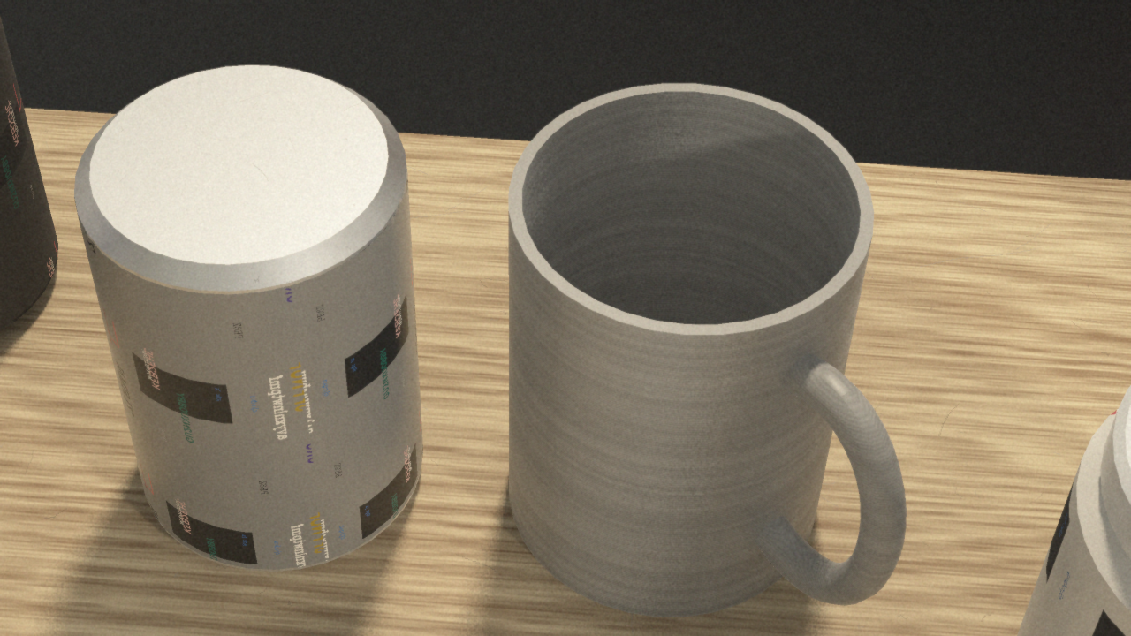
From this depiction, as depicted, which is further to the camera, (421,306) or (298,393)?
(421,306)

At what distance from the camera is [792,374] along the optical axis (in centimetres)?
39.6

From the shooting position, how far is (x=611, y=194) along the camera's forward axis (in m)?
0.454

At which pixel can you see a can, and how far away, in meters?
(259, 311), 0.390 meters

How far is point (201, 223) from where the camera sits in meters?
0.392

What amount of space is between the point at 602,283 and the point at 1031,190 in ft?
0.546

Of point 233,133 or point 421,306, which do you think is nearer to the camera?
point 233,133

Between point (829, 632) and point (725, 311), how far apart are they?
0.089m

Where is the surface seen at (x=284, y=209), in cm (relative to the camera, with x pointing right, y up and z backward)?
(-6.1, 2.4, -39.6)

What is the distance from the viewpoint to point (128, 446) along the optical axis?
0.490 meters

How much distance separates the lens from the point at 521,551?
0.470 meters

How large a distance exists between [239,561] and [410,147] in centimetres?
16.8

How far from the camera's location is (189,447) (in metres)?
0.427

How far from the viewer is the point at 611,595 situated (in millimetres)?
455

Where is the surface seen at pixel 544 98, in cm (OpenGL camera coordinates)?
(-1.8, 18.6, -154.7)

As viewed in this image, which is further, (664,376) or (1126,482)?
(664,376)

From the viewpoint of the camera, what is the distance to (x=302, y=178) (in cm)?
40.3

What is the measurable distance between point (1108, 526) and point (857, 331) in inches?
6.10
